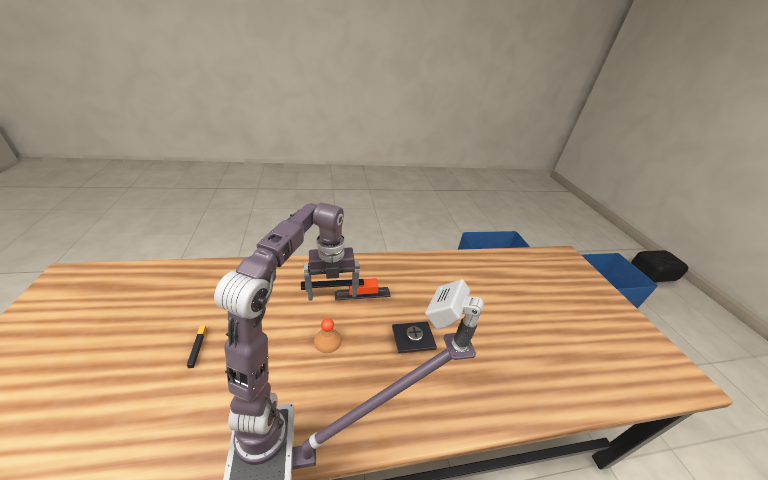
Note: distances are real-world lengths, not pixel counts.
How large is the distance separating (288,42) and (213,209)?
2058mm

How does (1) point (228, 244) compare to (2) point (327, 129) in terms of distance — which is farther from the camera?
(2) point (327, 129)

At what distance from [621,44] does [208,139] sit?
17.658ft

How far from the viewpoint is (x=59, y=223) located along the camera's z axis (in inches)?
111.40

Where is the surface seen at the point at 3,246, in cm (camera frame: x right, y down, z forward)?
(-312.6, 5.3, 253.2)

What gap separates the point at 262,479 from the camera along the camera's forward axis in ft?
2.365

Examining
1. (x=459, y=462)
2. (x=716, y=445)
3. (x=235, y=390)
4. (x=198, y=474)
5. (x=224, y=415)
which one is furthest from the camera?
(x=716, y=445)

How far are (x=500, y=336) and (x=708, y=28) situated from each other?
4.030 metres

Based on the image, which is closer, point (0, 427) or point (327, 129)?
point (0, 427)

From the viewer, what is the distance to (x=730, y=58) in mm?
2873

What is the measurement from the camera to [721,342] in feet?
8.294

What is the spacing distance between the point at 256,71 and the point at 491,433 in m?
4.111

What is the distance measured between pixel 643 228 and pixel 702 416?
2354 mm

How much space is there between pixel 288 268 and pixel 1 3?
4.161 m

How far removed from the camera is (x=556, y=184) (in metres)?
4.758

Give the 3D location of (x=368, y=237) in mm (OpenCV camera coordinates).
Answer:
(-159, -26, 3160)

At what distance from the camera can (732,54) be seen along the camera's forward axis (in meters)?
2.859

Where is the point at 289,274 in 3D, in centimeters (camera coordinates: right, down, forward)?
(-46.4, 16.9, 151.2)

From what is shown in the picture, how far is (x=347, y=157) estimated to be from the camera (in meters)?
4.442

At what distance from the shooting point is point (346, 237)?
3121 mm

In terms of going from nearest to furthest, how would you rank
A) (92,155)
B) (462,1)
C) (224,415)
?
(224,415) → (462,1) → (92,155)

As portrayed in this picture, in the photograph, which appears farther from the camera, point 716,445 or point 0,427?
point 716,445

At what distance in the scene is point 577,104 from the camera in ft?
15.023
